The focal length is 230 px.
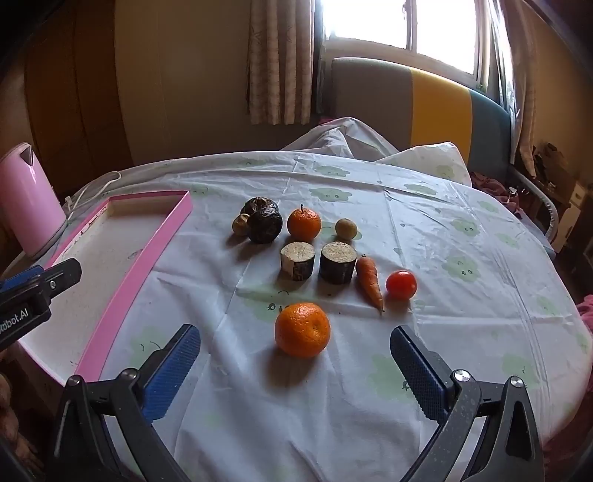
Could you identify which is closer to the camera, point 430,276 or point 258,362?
point 258,362

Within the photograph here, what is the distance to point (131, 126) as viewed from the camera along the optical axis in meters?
1.151

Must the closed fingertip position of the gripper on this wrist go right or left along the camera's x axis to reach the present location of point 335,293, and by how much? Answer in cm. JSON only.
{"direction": "right", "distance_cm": 3.7}

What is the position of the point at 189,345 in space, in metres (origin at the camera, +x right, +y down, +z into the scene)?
(-0.051, 0.042, 0.096)

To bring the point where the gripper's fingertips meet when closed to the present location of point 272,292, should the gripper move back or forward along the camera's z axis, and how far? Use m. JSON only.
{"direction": "forward", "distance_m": 0.080}

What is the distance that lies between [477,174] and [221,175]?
4.166 ft

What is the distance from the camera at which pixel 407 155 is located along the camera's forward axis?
561 mm

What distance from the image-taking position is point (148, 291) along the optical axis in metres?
0.202

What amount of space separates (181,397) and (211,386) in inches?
1.02

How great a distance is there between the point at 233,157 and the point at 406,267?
1.310 feet

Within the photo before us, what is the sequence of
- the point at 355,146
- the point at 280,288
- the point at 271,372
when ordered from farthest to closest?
the point at 355,146 > the point at 280,288 > the point at 271,372

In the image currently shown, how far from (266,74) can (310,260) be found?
1057 millimetres

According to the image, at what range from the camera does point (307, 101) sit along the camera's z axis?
0.890m

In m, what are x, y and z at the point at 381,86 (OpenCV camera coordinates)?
(0.394, -0.784, 0.759)

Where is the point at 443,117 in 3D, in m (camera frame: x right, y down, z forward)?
(0.732, -0.699, 0.784)

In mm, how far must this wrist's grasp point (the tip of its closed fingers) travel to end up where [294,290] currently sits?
83

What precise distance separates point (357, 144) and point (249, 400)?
80.5 cm

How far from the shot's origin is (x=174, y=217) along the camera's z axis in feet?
0.863

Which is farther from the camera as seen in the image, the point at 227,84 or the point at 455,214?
the point at 227,84

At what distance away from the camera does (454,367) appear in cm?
14.3

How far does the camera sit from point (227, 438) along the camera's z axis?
11.1cm

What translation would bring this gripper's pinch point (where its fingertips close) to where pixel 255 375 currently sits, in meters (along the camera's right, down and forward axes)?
(-0.030, 0.048, 0.020)

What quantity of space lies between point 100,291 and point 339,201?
0.350 meters

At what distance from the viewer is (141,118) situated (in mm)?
1118

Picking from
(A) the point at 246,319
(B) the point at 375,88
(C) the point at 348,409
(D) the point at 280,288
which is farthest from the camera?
(B) the point at 375,88

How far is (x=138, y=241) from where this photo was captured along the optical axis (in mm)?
257

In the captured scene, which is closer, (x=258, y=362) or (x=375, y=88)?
(x=258, y=362)
